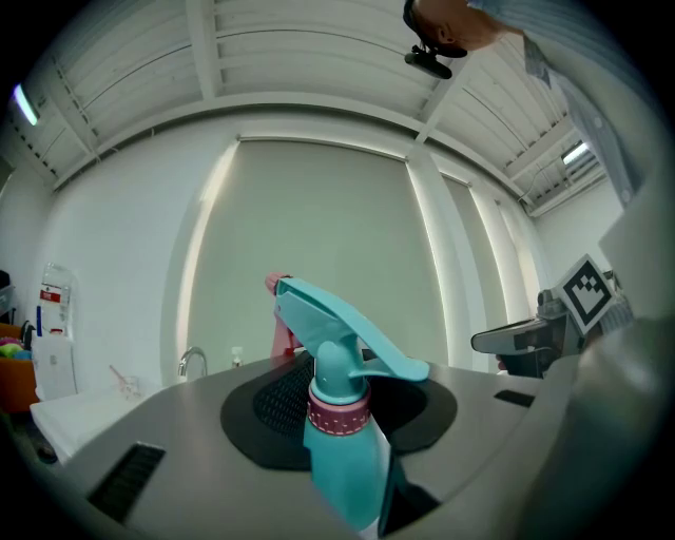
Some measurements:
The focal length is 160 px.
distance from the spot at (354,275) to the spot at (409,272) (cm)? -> 38.4 centimeters.
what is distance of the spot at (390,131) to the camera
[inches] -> 46.8 inches.
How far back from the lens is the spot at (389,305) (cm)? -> 88.1 centimeters.
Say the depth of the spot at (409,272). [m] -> 0.981 meters.
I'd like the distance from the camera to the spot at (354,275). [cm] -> 88.3 centimeters.
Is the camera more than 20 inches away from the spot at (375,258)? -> Yes.
